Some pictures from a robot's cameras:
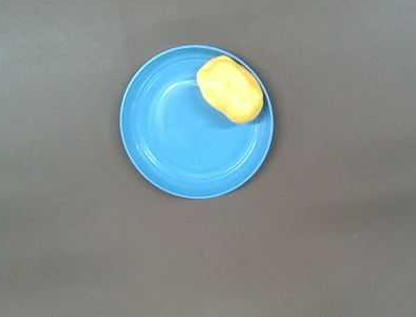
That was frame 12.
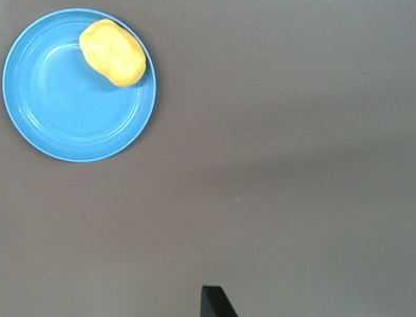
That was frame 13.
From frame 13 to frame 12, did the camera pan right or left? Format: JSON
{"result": "left"}

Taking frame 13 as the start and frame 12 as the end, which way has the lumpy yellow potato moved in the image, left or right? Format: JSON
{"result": "right"}

